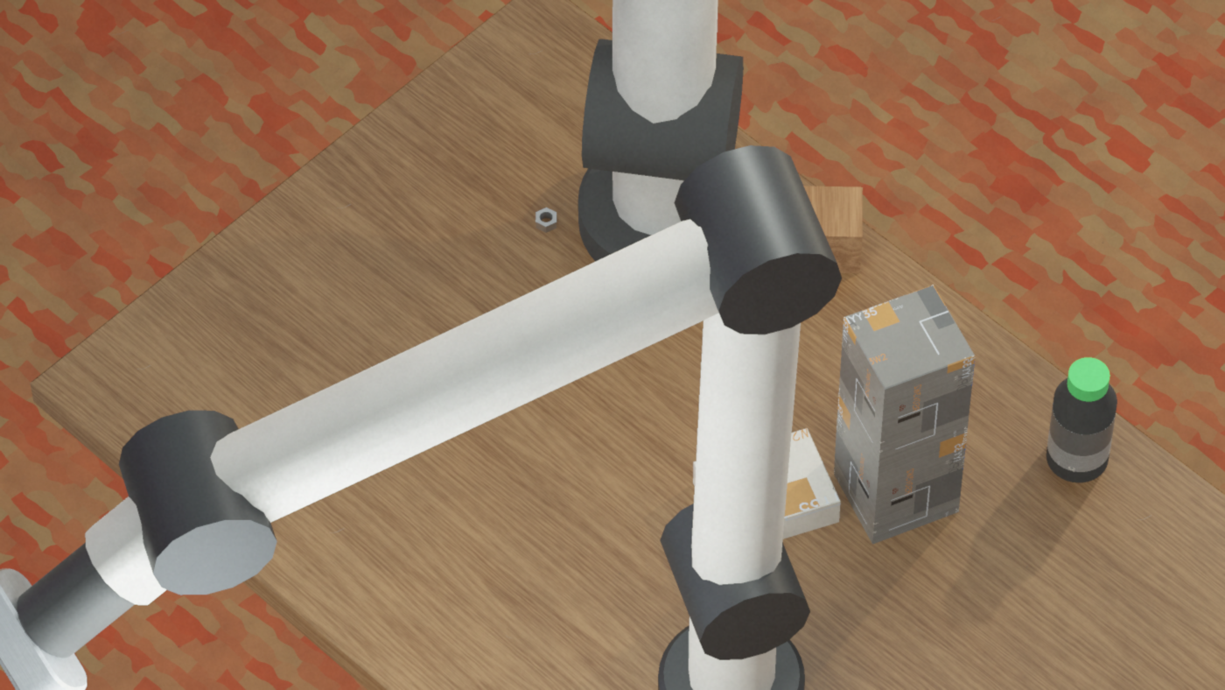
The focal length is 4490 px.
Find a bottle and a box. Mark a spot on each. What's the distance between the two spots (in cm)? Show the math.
Bottle: pixel (1081, 422), depth ≈ 329.2 cm
Box: pixel (903, 413), depth ≈ 319.4 cm
Difference across the image ≈ 13.7 cm
Depth difference = 329.2 - 319.4 = 9.8 cm
Distance = √(difference across the image² + depth difference²) = √(13.7² + 9.8²) = 16.8 cm
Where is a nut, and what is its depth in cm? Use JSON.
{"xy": [546, 214], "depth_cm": 349.4}
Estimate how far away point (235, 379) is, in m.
3.412
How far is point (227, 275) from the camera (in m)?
3.468
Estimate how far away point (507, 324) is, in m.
2.794
